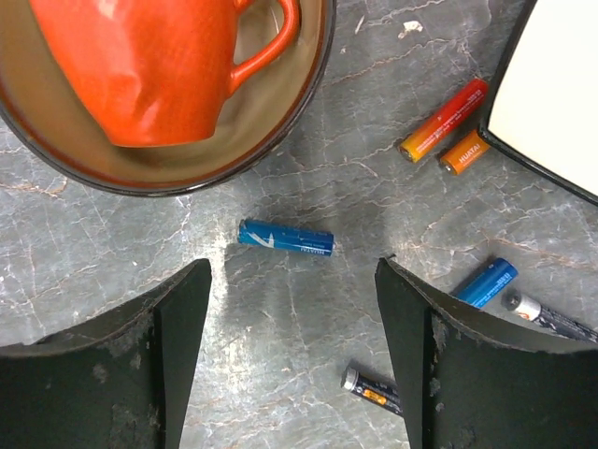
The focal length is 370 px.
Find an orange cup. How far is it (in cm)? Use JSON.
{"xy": [148, 65], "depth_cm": 10.7}
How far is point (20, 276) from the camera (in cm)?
17.8
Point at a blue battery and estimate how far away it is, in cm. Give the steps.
Location: (254, 233)
Edge pixels: (239, 230), (332, 245)
Apparent span = sqrt((332 - 239)**2 + (245 - 230)**2) = 94 px
Real span ~ 4.1 cm
Distance = focal length * real span / apparent span = 370 * 4.1 / 94 = 16.1 cm
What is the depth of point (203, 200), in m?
0.17
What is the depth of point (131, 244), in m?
0.17
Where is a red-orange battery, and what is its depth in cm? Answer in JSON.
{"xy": [468, 100], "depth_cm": 15.1}
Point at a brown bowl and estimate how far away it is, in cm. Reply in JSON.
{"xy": [42, 109], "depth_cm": 11.9}
